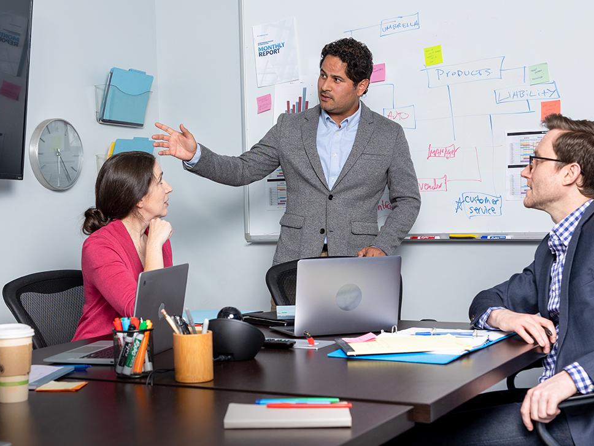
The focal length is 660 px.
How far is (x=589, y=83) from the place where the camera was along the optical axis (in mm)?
2913

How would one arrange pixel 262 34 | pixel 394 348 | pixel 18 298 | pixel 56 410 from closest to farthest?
pixel 56 410
pixel 394 348
pixel 18 298
pixel 262 34

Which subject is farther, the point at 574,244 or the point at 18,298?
the point at 18,298

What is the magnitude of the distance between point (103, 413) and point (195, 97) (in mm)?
3080

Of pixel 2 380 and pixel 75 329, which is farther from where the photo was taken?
pixel 75 329

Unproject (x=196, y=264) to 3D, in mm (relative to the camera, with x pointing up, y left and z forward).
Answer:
(-251, 607, 3982)

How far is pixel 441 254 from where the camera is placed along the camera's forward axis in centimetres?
328

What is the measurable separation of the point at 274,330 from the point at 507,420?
0.65 metres

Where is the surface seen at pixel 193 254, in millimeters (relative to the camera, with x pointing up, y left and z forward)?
(-188, 627, 3989)

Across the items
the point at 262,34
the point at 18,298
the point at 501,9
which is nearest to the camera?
the point at 18,298

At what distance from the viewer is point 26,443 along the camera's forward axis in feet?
3.02

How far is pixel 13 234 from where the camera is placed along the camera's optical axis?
3030mm

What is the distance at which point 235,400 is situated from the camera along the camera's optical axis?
114cm

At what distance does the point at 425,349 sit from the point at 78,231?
7.79 ft

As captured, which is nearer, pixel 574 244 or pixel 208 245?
pixel 574 244

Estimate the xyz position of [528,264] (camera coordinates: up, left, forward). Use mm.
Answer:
(-188, -1046, 3063)

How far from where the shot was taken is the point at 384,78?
3333mm

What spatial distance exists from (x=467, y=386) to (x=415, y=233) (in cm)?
208

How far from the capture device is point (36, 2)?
3184mm

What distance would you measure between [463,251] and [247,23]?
5.70 feet

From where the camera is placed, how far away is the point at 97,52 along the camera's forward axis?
3563 millimetres

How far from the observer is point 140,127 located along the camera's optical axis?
3.90 meters

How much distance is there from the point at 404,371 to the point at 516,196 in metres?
1.93
